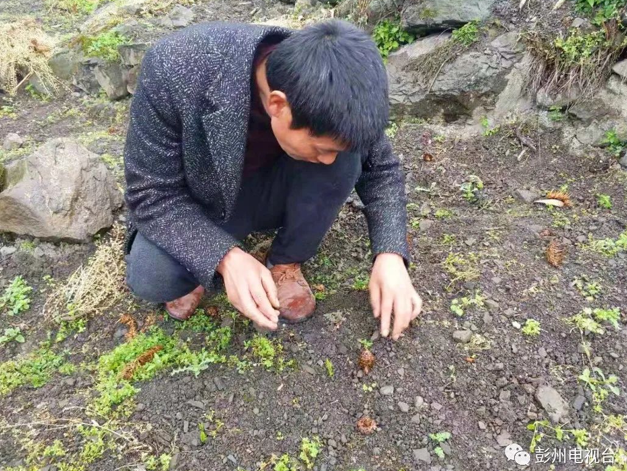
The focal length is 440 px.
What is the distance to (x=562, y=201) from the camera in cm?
304

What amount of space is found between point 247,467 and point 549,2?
3963 millimetres

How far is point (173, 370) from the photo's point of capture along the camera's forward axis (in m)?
2.20

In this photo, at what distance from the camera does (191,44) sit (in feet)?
5.61

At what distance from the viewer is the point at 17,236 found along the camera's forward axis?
9.64ft

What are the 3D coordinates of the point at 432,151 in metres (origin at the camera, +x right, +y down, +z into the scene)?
(0.97, -0.69, 3.60)

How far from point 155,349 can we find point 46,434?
579 millimetres

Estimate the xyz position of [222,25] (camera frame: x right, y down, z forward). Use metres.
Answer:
(-0.38, -0.87, 1.82)

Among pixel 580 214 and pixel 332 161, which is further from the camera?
pixel 580 214

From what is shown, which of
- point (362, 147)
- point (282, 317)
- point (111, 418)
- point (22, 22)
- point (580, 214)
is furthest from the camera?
point (22, 22)

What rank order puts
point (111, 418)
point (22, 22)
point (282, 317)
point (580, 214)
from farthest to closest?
point (22, 22) > point (580, 214) > point (282, 317) > point (111, 418)

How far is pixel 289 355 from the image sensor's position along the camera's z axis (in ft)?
7.34

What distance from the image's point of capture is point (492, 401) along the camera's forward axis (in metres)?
2.01

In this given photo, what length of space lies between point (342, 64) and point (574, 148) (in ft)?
8.79

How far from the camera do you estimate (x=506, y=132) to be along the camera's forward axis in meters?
3.53

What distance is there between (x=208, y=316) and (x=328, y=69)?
5.20 ft

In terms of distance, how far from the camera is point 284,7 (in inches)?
229

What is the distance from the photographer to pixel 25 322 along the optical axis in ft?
8.36

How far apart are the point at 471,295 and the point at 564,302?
0.48 m

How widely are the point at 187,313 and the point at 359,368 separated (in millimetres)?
993

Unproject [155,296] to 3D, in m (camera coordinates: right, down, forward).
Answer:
(-0.81, 0.31, 2.25)

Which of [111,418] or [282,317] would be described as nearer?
[111,418]
